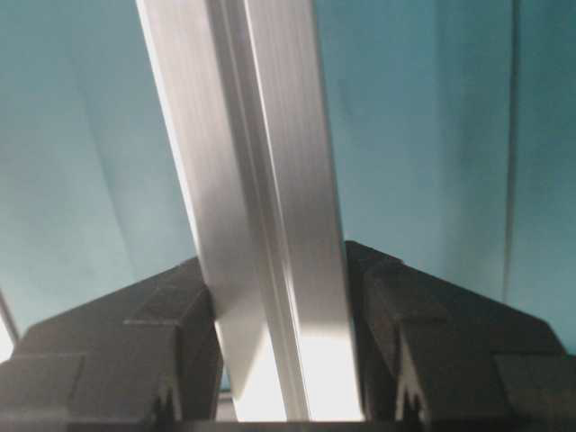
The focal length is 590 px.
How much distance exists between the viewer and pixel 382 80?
44.5cm

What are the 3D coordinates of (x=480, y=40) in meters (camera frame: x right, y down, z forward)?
(0.141, -0.132, 0.420)

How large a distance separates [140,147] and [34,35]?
0.371 ft

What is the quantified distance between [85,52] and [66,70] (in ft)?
0.074

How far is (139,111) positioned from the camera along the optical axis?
46.7 centimetres

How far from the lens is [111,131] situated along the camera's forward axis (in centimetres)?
47.5

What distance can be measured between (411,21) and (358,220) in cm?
15.9

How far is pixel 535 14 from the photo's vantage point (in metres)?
0.408

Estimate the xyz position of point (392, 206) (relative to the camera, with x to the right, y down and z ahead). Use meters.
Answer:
(0.089, -0.015, 0.478)

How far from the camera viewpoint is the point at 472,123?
444 millimetres

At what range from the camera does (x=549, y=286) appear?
49.8cm

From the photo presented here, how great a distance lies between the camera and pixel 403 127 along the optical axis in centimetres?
45.5

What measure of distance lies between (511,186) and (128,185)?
0.312 metres

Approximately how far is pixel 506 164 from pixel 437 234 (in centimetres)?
7.7

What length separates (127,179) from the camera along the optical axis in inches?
19.27

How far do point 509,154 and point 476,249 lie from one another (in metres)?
0.084

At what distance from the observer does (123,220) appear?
1.652ft

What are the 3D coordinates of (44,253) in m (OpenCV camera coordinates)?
(-0.215, 0.026, 0.523)
